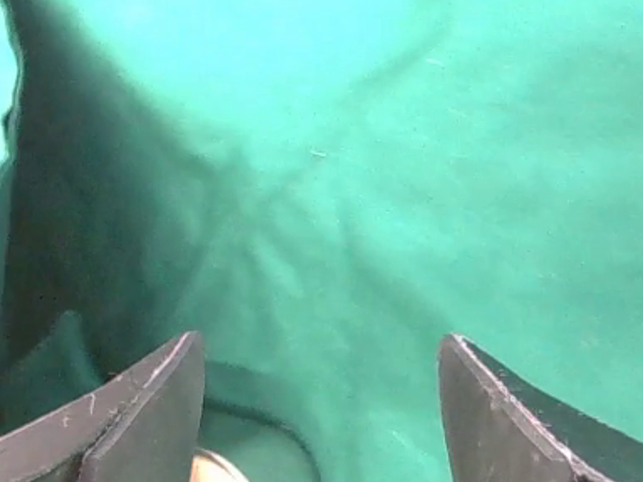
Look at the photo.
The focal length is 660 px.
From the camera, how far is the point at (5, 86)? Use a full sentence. Relative to the camera, the point at (5, 86) sits at a depth of 35.8 cm.
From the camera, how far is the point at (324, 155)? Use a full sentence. Relative to the camera, the point at (324, 155) sits at a depth of 25.1 cm.
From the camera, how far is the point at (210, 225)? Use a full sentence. Relative to the camera, the point at (210, 225) sits at a depth of 29.0 cm.
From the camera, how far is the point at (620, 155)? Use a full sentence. Relative to the camera, the point at (620, 155) sits at a depth of 19.3 cm.
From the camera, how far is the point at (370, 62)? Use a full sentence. Relative to the camera, the point at (370, 62) sits at a depth of 23.3 cm.
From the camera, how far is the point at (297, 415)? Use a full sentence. Relative to the camera, the point at (297, 415) sits at a depth of 28.2 cm.
